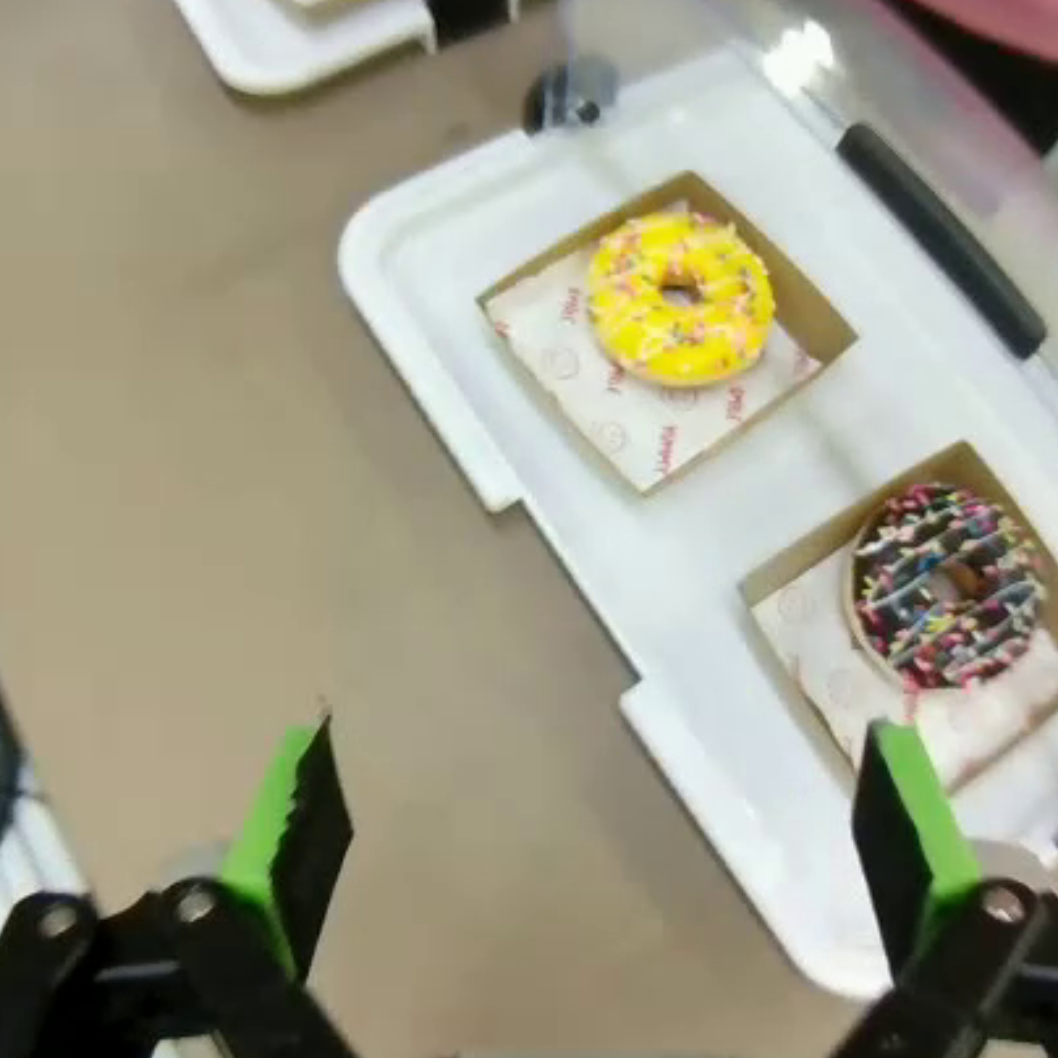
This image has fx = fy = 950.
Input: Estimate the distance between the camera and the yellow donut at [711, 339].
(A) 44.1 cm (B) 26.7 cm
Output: (A) 44.1 cm
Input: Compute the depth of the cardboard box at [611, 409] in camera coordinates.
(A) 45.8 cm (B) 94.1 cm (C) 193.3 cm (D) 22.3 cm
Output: (A) 45.8 cm
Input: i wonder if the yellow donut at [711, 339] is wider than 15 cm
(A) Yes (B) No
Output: (B) No
